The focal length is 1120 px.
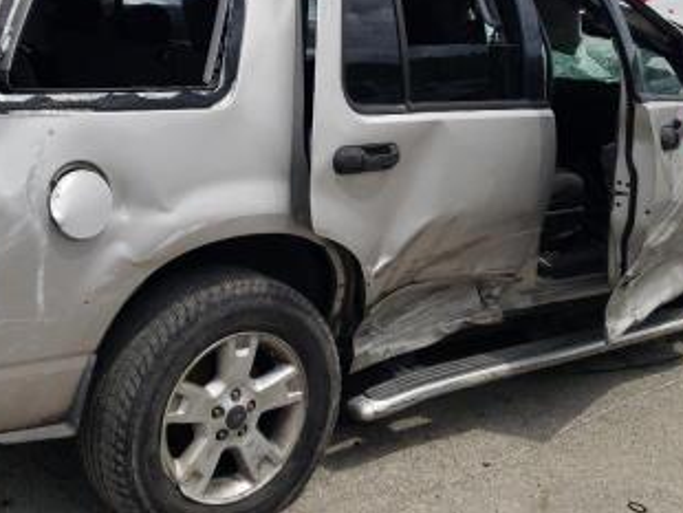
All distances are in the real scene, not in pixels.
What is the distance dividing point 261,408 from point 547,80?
5.12 feet

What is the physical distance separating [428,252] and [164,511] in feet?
3.91

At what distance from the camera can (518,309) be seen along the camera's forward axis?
4.20 m

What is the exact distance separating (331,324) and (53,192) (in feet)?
3.88

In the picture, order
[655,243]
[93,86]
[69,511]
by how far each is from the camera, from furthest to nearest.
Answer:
[655,243], [69,511], [93,86]

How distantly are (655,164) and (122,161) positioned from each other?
2.07 metres

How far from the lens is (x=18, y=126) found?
108 inches

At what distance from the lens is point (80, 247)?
2.86 m

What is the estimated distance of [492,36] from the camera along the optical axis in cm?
387

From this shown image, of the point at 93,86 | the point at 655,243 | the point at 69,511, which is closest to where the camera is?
the point at 93,86

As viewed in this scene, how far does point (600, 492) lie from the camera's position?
3.79 meters

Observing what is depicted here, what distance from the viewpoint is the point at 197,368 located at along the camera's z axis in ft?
10.6

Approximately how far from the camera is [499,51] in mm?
3849

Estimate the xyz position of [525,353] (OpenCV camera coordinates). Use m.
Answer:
(0.65, 0.34, 4.09)

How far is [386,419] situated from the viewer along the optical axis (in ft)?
14.0

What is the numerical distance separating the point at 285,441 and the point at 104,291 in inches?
32.1

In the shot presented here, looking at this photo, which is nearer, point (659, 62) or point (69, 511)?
point (69, 511)

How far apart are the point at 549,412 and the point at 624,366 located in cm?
68

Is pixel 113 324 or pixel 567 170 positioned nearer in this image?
pixel 113 324

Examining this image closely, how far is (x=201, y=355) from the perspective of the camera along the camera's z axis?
313 cm

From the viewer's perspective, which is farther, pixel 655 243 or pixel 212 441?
pixel 655 243

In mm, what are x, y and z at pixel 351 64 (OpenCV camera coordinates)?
(29, -577, 3362)

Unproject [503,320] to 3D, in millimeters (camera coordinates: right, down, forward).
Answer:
(595, 234, 4228)
